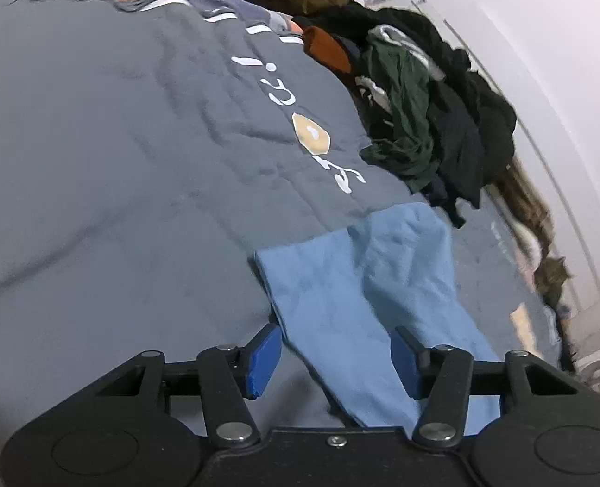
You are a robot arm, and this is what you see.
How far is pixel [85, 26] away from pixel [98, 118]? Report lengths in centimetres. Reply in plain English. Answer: My estimate is 10.8cm.
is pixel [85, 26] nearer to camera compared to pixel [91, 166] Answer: no
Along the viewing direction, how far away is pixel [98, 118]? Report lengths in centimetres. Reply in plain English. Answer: Roughly 18.5cm.
